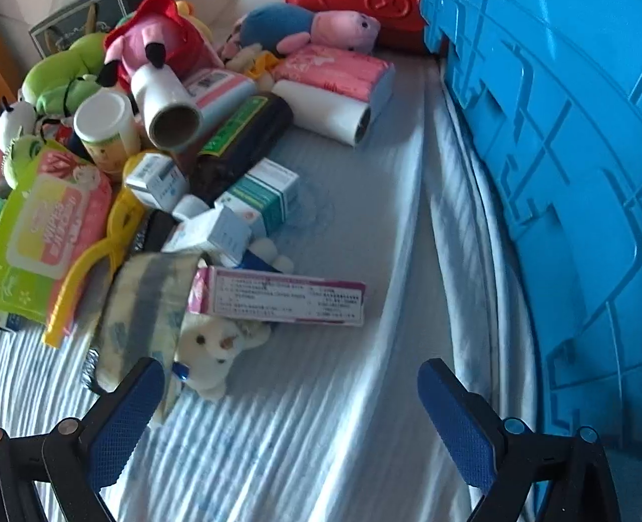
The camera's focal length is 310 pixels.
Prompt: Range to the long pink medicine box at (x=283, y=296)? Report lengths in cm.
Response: 17.8 cm

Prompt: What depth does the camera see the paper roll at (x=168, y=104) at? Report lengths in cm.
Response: 18.5 cm

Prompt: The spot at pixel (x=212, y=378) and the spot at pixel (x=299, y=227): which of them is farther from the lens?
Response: the spot at pixel (x=299, y=227)

